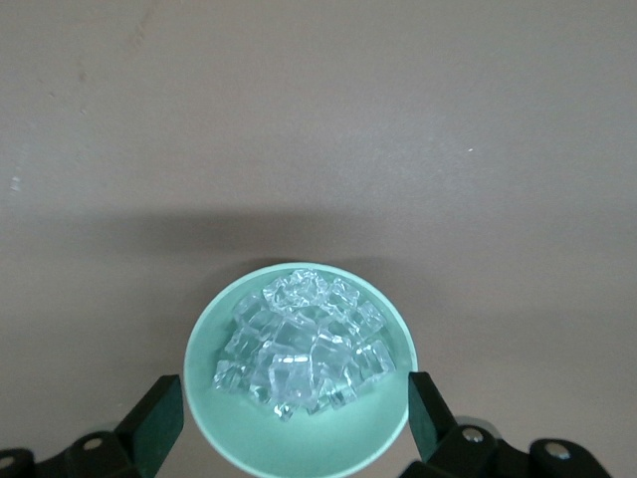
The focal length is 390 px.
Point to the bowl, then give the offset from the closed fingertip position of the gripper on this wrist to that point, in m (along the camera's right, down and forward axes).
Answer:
(299, 442), offset (-0.003, 0.067, 0.077)

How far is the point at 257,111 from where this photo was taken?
25.2 centimetres

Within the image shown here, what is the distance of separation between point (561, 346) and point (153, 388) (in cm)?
26.3

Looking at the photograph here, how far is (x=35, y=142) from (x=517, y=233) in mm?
329

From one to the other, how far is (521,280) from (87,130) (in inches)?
12.17

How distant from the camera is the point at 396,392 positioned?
230 mm

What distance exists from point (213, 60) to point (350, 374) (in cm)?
22.0

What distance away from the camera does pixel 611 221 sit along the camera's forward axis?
257 mm

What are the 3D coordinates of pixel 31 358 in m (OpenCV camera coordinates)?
(-0.205, 0.084, 0.270)

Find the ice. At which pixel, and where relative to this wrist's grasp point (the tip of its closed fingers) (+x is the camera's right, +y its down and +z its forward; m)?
[304,344], offset (0.000, 0.004, 0.074)

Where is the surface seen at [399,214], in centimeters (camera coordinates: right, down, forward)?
(5.3, -1.7, 25.8)

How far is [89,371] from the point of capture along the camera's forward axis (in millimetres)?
271

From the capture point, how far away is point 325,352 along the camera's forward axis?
9.40 inches

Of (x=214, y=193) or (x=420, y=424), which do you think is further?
(x=214, y=193)

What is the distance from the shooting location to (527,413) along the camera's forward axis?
0.271m

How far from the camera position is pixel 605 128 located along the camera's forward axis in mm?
251

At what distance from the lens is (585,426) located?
0.272 m

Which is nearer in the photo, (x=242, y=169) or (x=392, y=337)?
(x=392, y=337)
